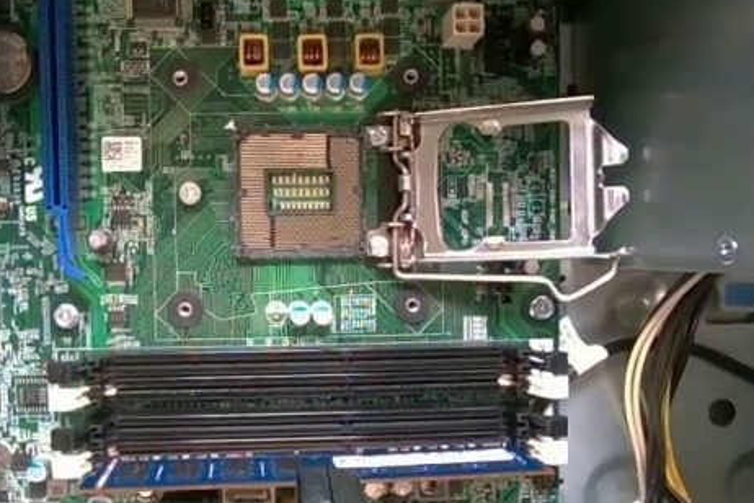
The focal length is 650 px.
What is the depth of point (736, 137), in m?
0.144
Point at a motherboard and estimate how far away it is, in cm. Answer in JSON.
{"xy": [115, 306], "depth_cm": 21.1}
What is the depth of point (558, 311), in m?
0.214
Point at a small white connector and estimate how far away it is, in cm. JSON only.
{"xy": [464, 20], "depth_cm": 19.7}
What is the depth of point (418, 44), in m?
0.209
